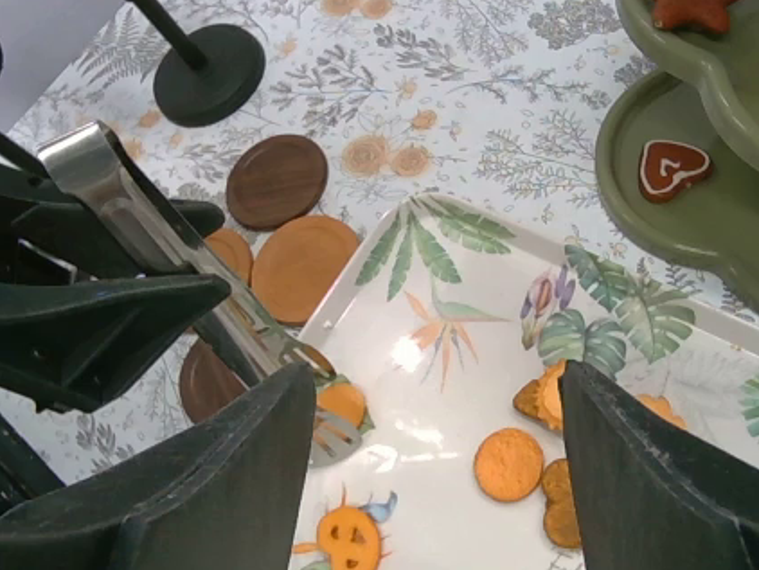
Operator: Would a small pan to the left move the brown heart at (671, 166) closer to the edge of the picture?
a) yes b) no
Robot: a
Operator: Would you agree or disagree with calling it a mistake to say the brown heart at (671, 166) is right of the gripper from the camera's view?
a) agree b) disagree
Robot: b
